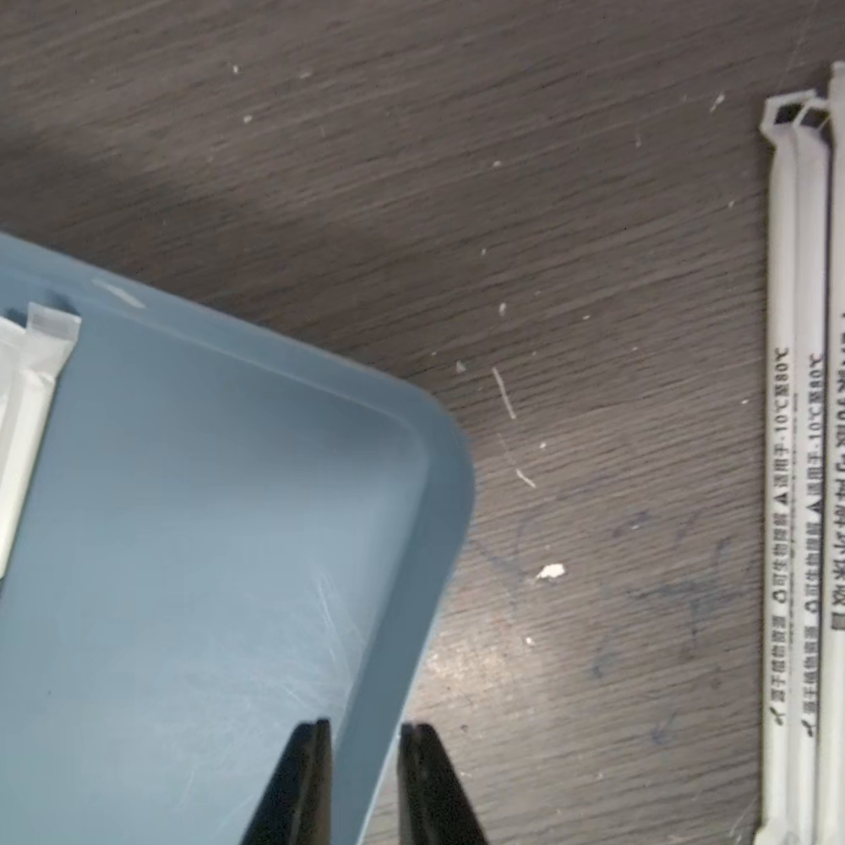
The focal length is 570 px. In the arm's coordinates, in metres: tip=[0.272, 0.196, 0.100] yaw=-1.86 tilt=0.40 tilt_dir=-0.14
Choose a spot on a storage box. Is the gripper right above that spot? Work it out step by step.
Storage box: pixel (164, 531)
Where the gripper would land: (403, 579)
Offset right in the image: about -0.077 m
Offset up in the image: about 0.014 m
Image right, in the arm's axes = (cos(yaw), sin(yaw)) = (cos(-1.86), sin(-1.86)) = (-0.285, -0.958)
Image up, in the arm's axes = (-sin(yaw), cos(yaw)) = (0.958, -0.285)
Move = offset right * image right + offset up * image up = -0.077 * (-0.285, -0.958) + 0.014 * (0.958, -0.285) = (0.035, 0.070) m
Goal = tip + move = (0.272, 0.196) + (0.035, 0.070) = (0.307, 0.266) m
Distance to move = sqrt(0.035^2 + 0.070^2) = 0.078 m
Lined up (within 0.02 m)? 0.078 >= 0.02, so no
